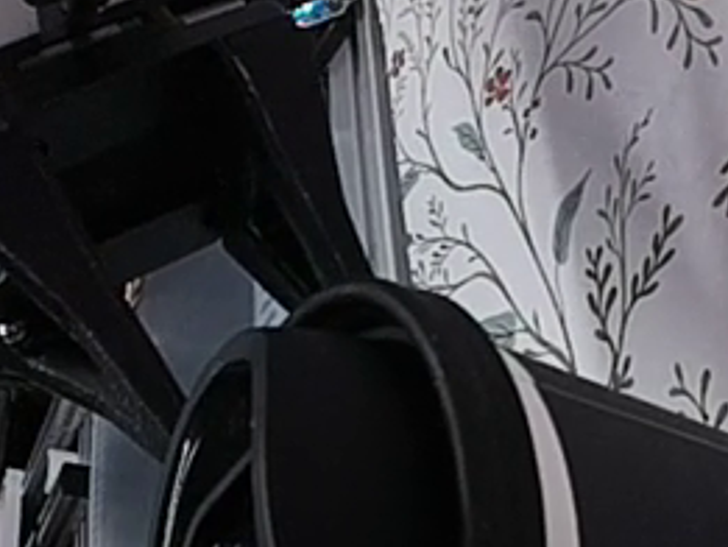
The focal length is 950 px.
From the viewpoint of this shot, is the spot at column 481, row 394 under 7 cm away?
no

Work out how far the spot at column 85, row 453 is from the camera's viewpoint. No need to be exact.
About 83 cm from the camera.

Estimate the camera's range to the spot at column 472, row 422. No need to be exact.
It's about 10 cm away.

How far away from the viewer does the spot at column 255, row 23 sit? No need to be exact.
The spot at column 255, row 23 sits about 21 cm away.

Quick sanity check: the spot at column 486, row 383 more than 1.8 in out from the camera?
yes

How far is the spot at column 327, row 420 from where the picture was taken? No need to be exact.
That's 10 cm.

